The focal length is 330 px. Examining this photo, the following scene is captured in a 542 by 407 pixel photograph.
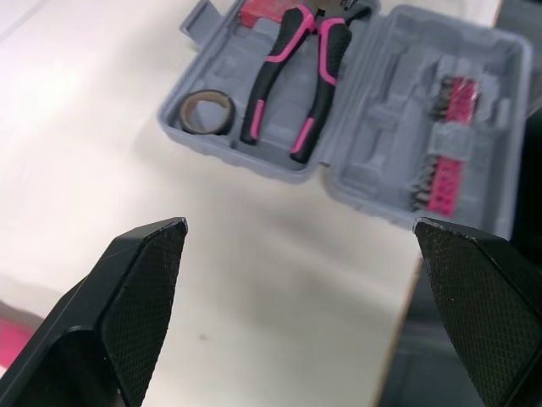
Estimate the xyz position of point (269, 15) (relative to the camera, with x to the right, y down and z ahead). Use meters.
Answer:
(-0.001, -0.162, 0.283)

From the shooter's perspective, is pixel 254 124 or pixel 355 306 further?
pixel 254 124

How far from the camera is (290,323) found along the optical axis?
0.20m

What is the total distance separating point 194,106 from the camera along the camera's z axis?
251 mm

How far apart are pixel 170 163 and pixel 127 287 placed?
0.613 ft

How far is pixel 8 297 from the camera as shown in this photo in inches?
8.00

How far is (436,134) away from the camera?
23.5cm

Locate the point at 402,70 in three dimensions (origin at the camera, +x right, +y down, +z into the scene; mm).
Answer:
(106, -105, 261)

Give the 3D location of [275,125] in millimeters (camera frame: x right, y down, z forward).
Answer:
(4, -57, 246)

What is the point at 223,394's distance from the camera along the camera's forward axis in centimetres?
18.0

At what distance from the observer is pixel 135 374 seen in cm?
6.6

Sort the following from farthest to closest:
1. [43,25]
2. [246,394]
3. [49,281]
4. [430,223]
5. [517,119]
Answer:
[43,25], [517,119], [49,281], [246,394], [430,223]

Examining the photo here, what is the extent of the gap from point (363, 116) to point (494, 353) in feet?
0.67

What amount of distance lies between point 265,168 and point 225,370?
4.90 inches

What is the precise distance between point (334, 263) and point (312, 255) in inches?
0.60

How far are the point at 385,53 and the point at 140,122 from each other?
0.669 feet

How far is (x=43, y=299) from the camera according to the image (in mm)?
202

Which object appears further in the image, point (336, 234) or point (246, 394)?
point (336, 234)

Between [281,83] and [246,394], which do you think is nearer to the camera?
[246,394]

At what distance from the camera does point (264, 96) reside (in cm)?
24.0

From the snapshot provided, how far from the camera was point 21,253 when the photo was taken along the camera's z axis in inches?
8.43

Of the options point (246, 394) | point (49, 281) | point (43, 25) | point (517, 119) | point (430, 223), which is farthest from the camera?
point (43, 25)
